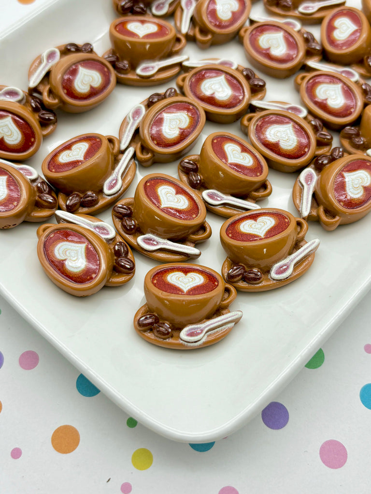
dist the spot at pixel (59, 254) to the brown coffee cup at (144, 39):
3 inches
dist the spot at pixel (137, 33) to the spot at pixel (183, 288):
3 inches
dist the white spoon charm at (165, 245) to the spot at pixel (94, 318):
1 inch
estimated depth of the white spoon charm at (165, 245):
6 inches
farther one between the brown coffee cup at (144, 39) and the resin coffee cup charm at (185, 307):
The brown coffee cup
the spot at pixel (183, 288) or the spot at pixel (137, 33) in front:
The spot at pixel (183, 288)
